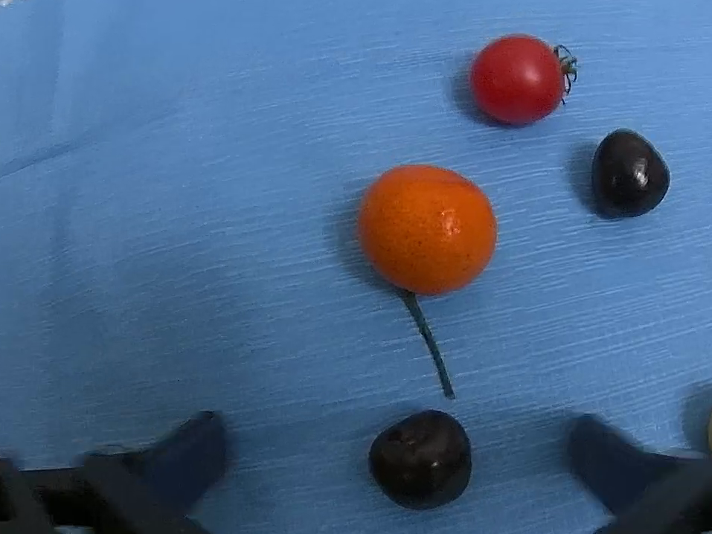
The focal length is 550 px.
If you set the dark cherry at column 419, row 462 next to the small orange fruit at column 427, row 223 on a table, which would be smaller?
The dark cherry
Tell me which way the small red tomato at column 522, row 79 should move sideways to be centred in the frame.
Left
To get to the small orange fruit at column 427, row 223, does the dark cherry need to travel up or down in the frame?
Up
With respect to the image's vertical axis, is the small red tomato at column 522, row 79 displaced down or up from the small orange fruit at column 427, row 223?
Up
